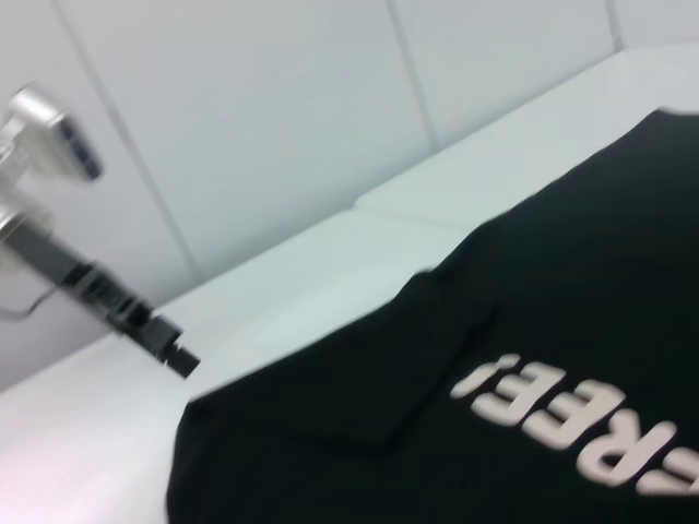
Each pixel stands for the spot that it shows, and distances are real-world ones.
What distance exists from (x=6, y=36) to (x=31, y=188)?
16.0 centimetres

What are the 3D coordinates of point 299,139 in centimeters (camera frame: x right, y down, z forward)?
(-7.5, -16.5, 87.9)

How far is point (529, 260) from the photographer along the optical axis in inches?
21.95

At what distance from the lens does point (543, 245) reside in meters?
0.574

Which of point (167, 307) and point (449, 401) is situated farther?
point (167, 307)

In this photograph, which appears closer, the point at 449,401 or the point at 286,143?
the point at 449,401

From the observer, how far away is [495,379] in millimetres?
429

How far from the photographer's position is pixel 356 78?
89.9cm

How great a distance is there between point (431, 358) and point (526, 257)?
14.6 centimetres

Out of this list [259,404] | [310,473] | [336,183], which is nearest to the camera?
[310,473]

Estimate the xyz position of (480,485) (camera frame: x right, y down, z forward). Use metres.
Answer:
(0.065, 0.117, 0.352)

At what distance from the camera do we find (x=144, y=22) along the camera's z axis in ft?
2.485

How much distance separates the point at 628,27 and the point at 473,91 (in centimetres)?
30.3

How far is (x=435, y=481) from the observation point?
365mm

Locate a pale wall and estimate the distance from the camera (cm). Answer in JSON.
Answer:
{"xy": [252, 109], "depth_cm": 84.0}

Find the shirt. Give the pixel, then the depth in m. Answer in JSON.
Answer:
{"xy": [524, 329], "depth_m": 0.469}

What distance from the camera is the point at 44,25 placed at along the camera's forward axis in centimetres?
71.1

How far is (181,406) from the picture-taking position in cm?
54.7

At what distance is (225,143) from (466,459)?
57.5 cm
